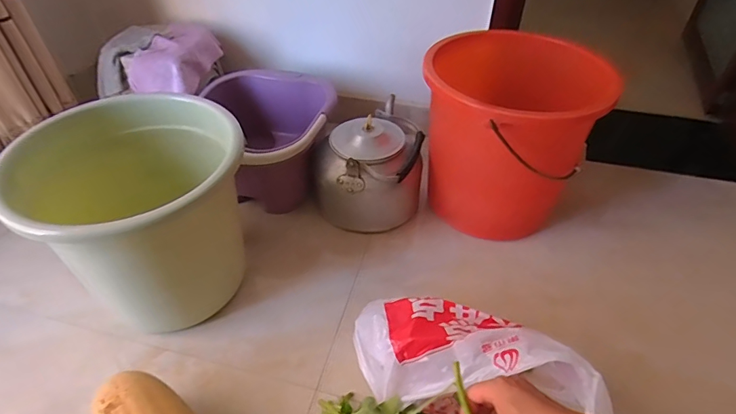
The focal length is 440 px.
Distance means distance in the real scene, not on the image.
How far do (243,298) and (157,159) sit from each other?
325 mm

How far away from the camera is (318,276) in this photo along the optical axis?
941 millimetres

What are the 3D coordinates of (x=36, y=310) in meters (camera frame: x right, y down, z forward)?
(-0.630, 0.197, 0.845)

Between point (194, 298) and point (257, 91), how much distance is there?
601 millimetres

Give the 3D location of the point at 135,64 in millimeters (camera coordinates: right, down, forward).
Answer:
(-554, -339, 1060)

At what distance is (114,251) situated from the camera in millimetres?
669

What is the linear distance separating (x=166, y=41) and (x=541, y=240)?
1000 mm

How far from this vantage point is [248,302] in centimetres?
88.7

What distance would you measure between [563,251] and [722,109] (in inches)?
33.74

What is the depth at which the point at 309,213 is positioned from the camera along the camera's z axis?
103.3 cm

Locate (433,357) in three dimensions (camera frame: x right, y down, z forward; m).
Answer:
(0.094, 0.217, 0.641)

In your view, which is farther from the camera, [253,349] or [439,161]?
[439,161]

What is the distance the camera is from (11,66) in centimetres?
101.6

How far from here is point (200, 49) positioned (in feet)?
3.709

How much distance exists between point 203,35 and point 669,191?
4.130 ft

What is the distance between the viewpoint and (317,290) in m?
0.911

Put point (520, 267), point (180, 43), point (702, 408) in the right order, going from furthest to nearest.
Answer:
point (180, 43) > point (520, 267) > point (702, 408)

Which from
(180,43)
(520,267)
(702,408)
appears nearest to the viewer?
(702,408)

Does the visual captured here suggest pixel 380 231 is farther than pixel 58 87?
No

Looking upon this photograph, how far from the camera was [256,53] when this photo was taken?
125.9cm

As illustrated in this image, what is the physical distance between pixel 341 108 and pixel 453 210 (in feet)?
1.488

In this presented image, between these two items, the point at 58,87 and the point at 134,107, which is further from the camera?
the point at 58,87

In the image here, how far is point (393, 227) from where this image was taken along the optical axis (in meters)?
1.017
